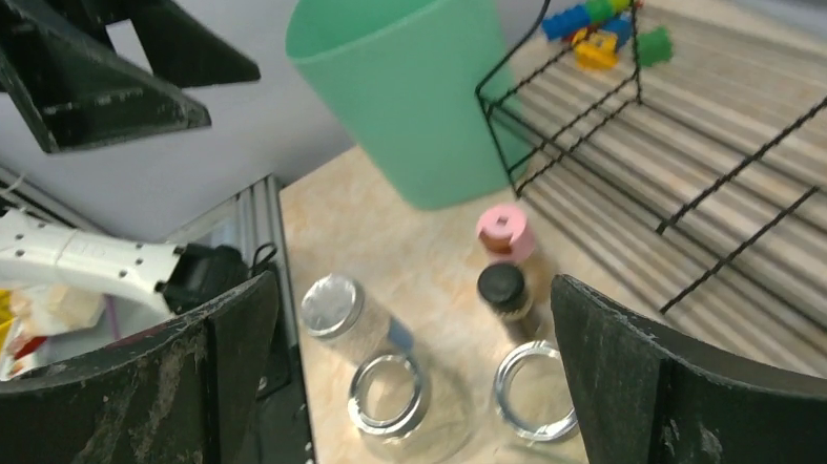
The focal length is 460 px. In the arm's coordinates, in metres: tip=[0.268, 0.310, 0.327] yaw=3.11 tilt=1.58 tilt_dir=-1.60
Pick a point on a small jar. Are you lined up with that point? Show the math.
Small jar: at (346, 320)
Spot straight below the gripper: (536, 446)
Offset right in the image ≈ -0.129 m
Offset up in the image ≈ 0.095 m
Image right, in the arm's axes = (cos(yaw), sin(yaw)) = (cos(3.11), sin(3.11)) = (-1.000, 0.032)
Image up, in the arm's axes = (-sin(yaw), cos(yaw)) = (-0.032, -1.000)
Move = offset right × image right + offset up × image up = -0.129 × (-1.000, 0.032) + 0.095 × (-0.032, -1.000) = (0.126, -0.099) m
Target = tip + move = (0.268, 0.310) + (0.126, -0.099) = (0.394, 0.211) m
Distance to move = √(0.126² + (-0.099)²) = 0.160 m
Lined up (within 0.02 m)? 0.160 ≥ 0.02, so no
